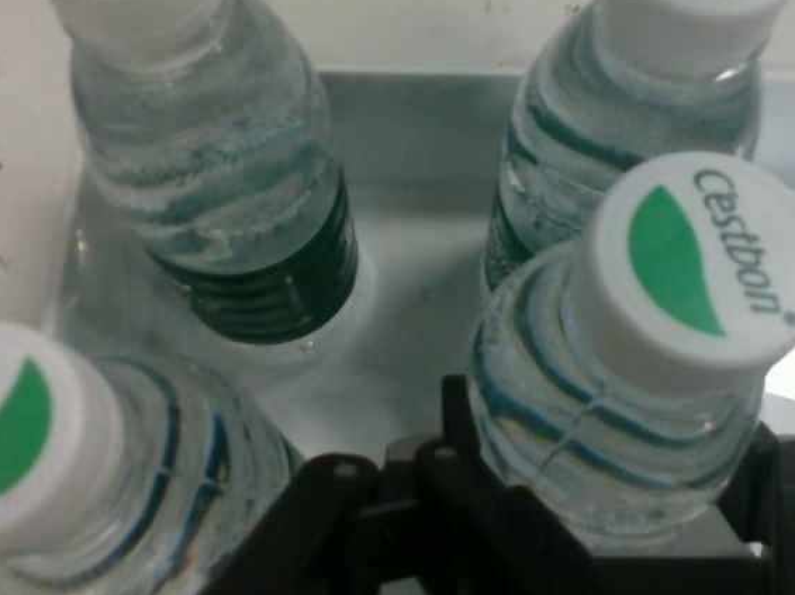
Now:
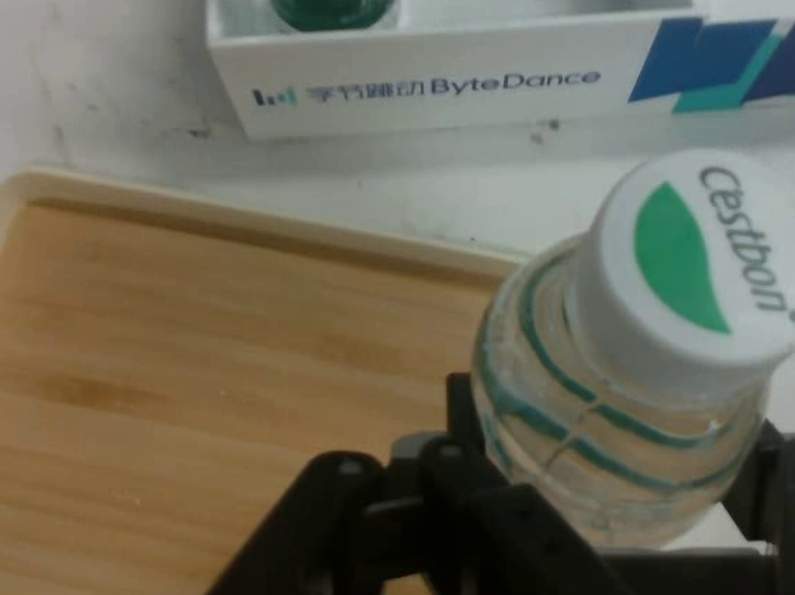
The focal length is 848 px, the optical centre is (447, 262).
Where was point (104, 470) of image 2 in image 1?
out of view
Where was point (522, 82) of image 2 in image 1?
out of view
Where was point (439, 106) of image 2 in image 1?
out of view
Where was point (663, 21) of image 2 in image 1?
out of view
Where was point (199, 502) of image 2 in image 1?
out of view
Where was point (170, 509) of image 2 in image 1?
out of view
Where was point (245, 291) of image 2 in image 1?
out of view
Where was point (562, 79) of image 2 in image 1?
out of view
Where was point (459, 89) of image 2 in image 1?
out of view
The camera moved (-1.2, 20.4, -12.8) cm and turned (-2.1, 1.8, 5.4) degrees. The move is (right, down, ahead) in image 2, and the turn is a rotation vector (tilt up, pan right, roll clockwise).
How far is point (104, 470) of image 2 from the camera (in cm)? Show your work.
Match in image 1: out of view, so can't triangulate
Depth by eye ~ 33.9 cm
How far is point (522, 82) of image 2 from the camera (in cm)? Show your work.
Match in image 1: out of view, so can't triangulate
Depth by eye ~ 36.0 cm
